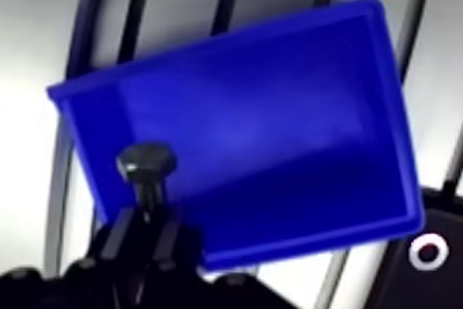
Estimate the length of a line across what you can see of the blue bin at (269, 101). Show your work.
Actual size ≈ 10.0 cm
Edges: (213, 38), (263, 259)
Apparent size = √((263 − 213)² + (259 − 38)²) = 227 px
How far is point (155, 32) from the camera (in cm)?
28.4
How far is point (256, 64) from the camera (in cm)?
28.1
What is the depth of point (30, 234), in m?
0.317
